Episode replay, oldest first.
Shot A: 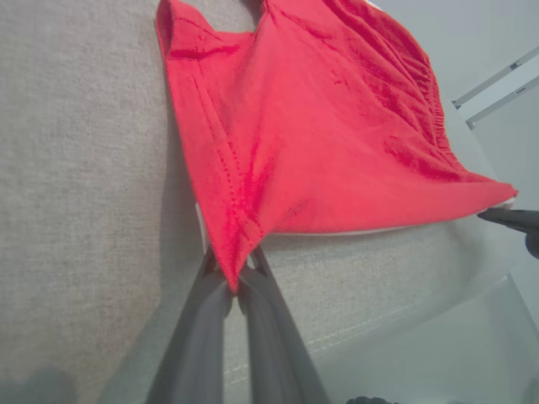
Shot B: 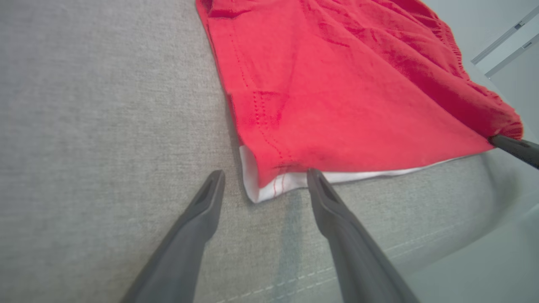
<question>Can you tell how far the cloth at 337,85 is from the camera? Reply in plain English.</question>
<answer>Around 149 mm.</answer>
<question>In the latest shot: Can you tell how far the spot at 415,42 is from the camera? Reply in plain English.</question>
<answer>198 mm or so.</answer>
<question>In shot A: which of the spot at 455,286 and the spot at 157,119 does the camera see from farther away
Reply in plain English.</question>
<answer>I think the spot at 455,286.</answer>
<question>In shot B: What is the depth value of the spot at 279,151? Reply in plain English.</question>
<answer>Depth: 101 mm.</answer>
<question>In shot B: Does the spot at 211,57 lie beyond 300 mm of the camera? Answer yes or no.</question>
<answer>no</answer>
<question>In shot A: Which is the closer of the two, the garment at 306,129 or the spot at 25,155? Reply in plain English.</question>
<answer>The spot at 25,155, it seems.</answer>
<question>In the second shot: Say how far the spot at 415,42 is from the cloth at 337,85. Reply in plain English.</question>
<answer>Somewhere around 123 mm.</answer>
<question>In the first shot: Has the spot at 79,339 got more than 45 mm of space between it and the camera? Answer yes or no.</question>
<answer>yes</answer>
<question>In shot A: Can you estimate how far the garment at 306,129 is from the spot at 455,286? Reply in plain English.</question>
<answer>It comes to 229 mm.</answer>
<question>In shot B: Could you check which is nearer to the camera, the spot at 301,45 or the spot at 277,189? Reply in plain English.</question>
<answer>The spot at 277,189, by the look of it.</answer>
